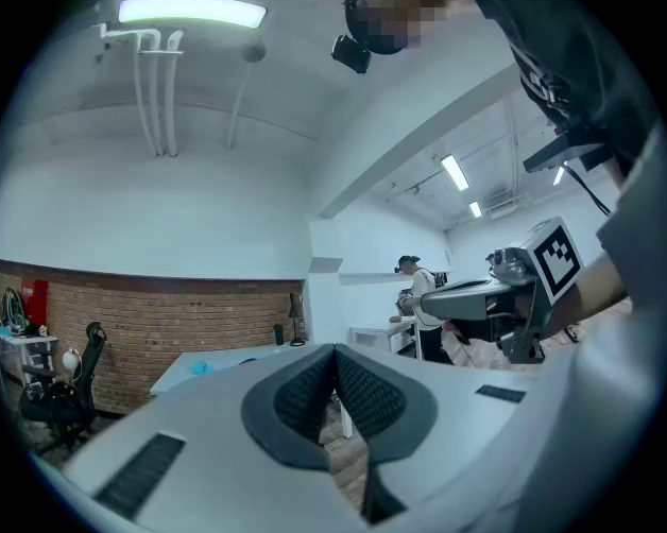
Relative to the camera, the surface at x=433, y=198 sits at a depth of 10.5 feet.
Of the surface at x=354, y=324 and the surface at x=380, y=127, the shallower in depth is the surface at x=380, y=127.
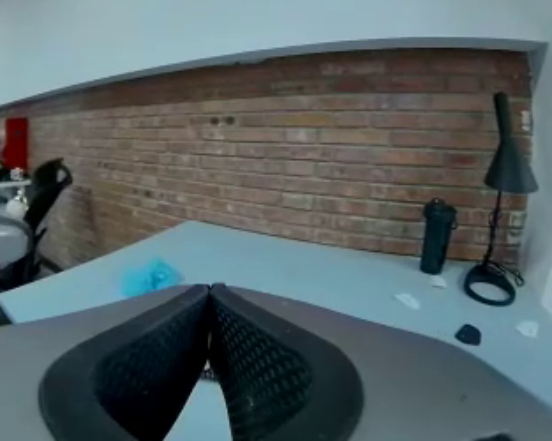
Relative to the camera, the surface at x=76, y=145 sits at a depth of 4.3 feet.
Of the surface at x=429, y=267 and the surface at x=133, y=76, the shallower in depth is the surface at x=429, y=267.
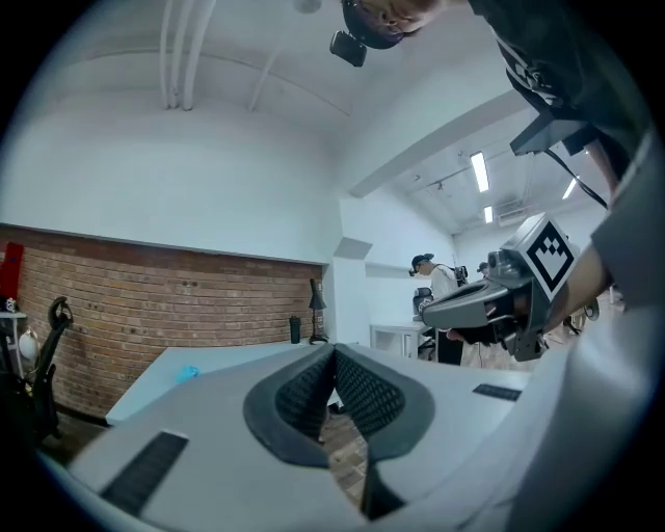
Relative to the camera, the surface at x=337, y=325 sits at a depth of 4.2 feet.
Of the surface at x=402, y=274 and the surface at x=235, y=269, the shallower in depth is the surface at x=235, y=269.
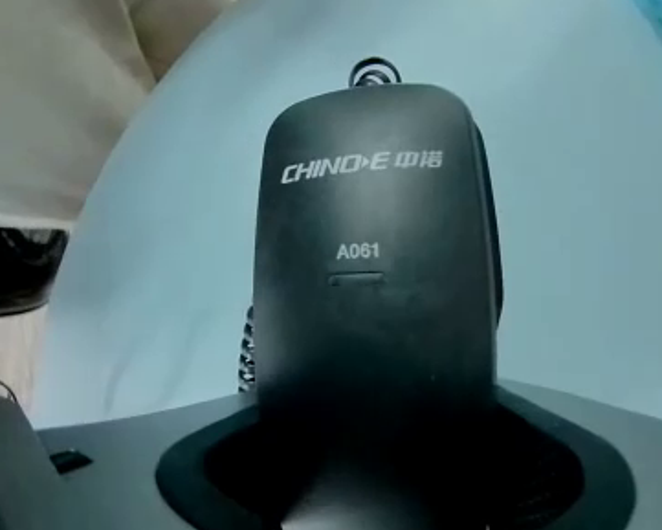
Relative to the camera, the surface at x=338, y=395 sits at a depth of 0.3 feet.
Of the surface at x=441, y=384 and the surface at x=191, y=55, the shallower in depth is the surface at x=441, y=384.
